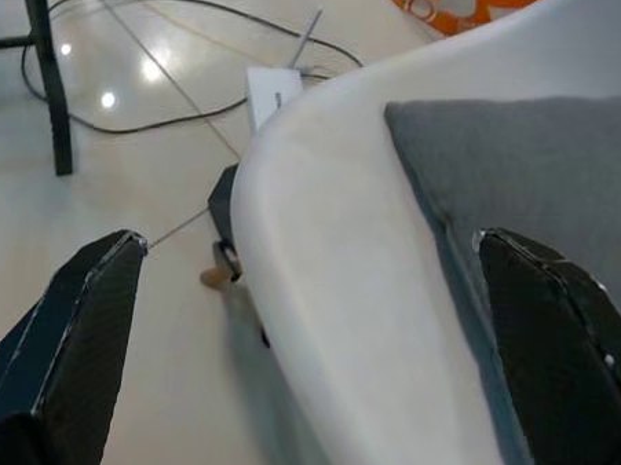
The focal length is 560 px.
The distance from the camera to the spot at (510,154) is 49 cm.
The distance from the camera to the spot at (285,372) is 49 cm.
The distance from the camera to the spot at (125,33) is 109 cm.
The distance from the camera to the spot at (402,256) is 51 cm.
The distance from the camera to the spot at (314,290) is 48 cm.
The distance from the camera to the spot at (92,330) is 8 cm.
